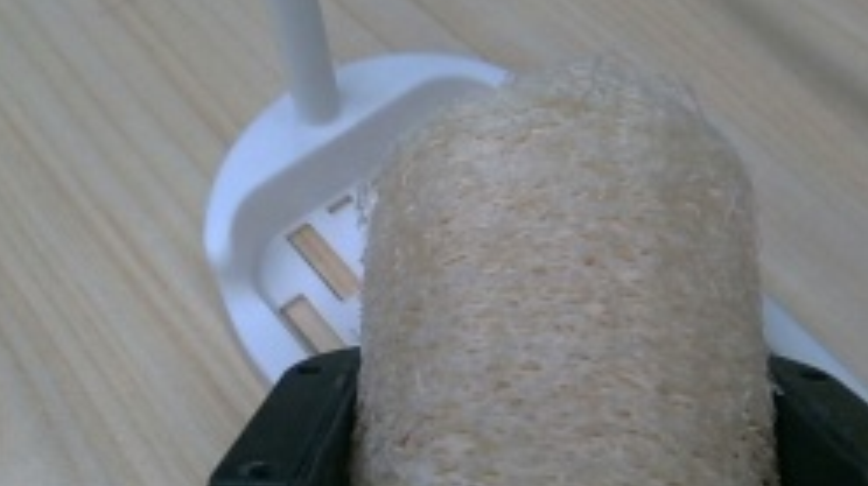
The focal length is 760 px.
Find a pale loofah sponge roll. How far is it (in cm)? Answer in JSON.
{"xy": [558, 456], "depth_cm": 5.9}
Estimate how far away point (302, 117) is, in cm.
12.6
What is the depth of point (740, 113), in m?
0.151
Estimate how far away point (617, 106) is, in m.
0.071
